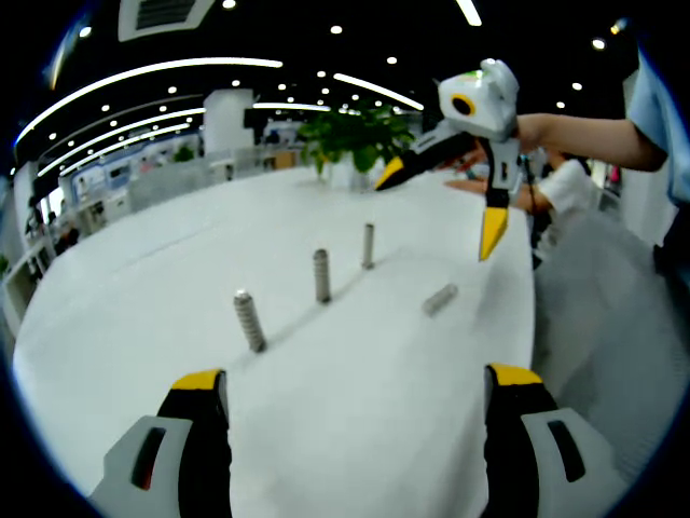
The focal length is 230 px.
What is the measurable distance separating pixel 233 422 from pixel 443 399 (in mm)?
152

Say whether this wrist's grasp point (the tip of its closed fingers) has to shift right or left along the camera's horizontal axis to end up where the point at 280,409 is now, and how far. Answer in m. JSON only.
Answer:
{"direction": "left", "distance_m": 0.053}

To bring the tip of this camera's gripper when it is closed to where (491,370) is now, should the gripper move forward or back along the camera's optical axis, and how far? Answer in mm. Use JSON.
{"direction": "back", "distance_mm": 25}

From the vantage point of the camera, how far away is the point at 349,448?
0.360 ft

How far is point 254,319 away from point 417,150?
24.6cm

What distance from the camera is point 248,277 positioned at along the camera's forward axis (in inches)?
10.59

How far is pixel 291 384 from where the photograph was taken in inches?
5.93

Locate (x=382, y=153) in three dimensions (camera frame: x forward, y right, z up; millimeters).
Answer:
(646, 93, 341)

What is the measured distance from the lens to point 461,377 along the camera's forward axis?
0.505 ft

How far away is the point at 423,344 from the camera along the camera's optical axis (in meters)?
0.19

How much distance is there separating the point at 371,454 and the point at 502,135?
28.3 centimetres

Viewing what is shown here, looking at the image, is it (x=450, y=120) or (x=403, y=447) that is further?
(x=450, y=120)

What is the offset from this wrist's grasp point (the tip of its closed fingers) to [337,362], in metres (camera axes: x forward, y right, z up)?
(0.056, -0.015, -0.019)

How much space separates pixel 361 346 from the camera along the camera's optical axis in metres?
0.19

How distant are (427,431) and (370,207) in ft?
1.57

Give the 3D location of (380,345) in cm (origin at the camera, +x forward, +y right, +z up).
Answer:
(18.7, 2.4, -7.0)

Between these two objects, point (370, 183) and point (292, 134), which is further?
point (292, 134)

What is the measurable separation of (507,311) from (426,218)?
0.30 meters

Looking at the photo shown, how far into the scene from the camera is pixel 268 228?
1.349 ft

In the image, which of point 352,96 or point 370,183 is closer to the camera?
point 370,183

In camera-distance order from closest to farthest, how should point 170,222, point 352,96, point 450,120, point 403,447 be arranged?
point 403,447 → point 450,120 → point 170,222 → point 352,96

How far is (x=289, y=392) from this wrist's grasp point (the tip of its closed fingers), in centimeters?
6.7

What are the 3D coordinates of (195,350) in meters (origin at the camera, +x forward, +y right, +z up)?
(0.164, -0.144, -0.079)

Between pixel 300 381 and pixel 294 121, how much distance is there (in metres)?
6.34

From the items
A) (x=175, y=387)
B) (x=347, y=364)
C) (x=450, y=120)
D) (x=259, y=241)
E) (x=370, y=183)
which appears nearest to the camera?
(x=175, y=387)

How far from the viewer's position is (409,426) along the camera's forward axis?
0.12 metres

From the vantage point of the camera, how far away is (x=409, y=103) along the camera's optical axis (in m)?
4.55
